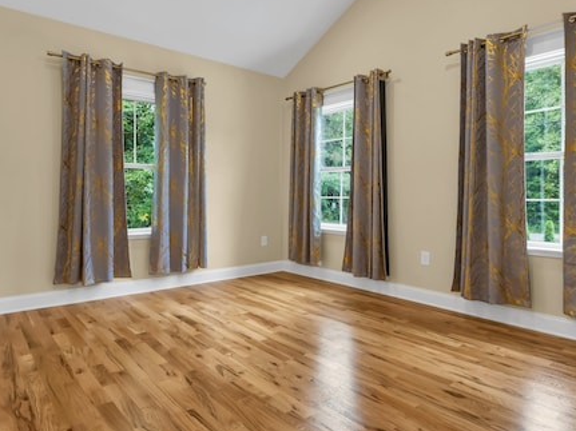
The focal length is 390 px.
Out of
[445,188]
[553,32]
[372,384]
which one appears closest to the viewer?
[372,384]

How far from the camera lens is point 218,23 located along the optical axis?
3.94m

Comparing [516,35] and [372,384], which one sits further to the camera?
[516,35]

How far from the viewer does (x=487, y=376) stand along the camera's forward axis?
229cm

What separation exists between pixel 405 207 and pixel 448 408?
2.24 metres

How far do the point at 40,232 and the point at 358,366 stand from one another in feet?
9.24

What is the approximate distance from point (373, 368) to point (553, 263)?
67.3 inches

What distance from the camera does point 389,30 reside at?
3.96 metres

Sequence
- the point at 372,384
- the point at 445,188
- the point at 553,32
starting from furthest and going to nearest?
the point at 445,188
the point at 553,32
the point at 372,384

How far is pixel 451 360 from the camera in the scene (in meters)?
2.49

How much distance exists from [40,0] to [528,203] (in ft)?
14.1

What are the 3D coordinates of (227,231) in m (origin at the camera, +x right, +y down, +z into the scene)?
(-0.74, 0.19, 4.66)

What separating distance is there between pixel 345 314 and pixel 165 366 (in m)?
1.64

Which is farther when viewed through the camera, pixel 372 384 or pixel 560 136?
pixel 560 136

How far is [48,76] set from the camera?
10.6 ft

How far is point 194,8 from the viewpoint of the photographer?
12.0ft

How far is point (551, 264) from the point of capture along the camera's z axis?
3.06 meters

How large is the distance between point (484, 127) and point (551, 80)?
1.79 feet

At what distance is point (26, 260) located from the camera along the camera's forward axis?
10.5ft

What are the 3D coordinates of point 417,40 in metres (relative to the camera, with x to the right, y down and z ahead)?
(1.20, -1.66, 3.75)

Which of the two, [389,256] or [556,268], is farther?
[389,256]

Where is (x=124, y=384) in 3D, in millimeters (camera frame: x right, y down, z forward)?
(-848, 873, 1988)

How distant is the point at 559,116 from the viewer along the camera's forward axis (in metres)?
3.07
